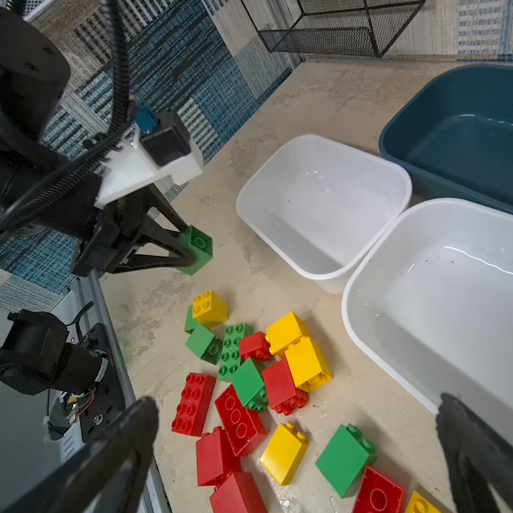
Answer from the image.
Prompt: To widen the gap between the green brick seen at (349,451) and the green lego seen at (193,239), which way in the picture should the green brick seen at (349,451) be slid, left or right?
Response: Right.

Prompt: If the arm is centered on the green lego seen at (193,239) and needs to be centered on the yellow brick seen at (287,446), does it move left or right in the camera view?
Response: Right.

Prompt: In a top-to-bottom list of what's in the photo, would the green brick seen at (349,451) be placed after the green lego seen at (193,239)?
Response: Yes.

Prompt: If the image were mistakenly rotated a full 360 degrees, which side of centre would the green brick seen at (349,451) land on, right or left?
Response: Right.

